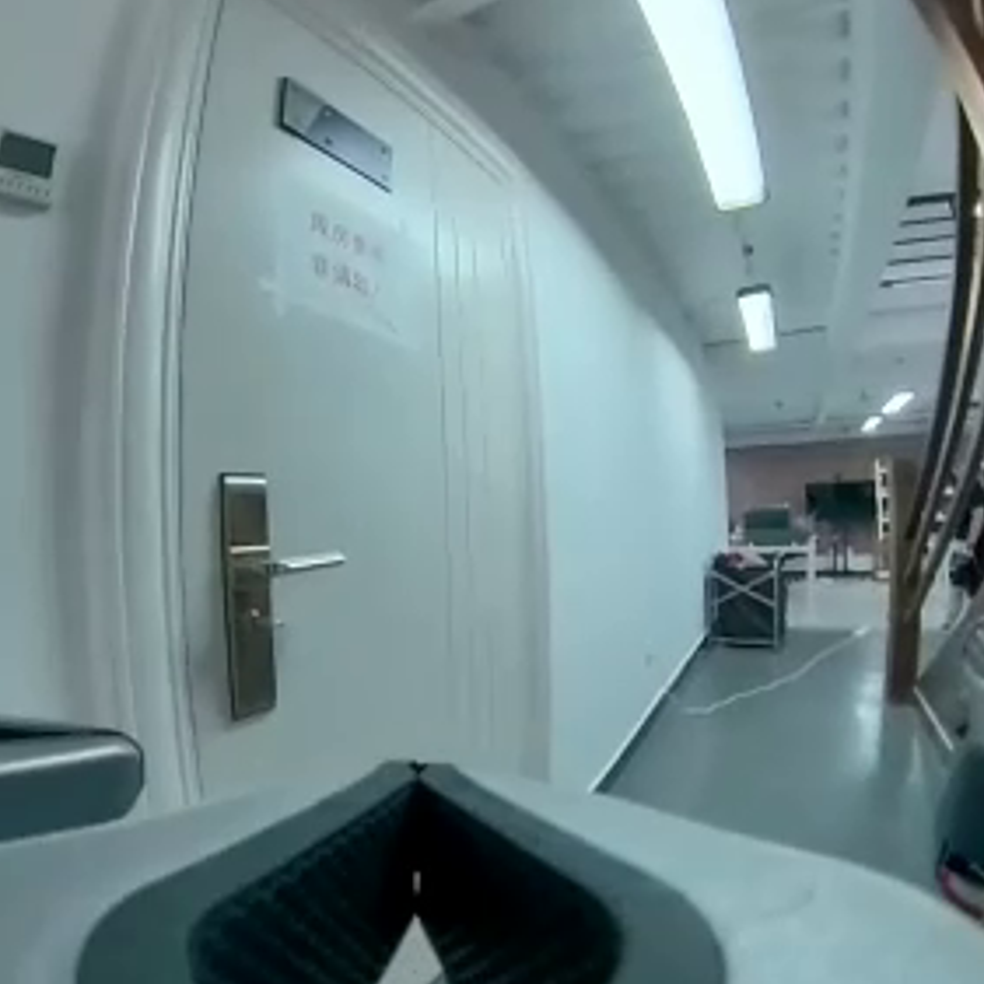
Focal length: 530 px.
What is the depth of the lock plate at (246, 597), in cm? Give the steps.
Physical size ≈ 33.1 cm
Edge pixels: (245, 473), (260, 714)
Apparent size = sqrt((260 - 245)^2 + (714 - 473)^2) = 241 px
Distance = focal length * physical size / apparent size = 530 * 33.1 / 241 = 72.8 cm
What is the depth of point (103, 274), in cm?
53.2
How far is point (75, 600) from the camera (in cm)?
50.6
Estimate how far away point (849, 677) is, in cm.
241.0
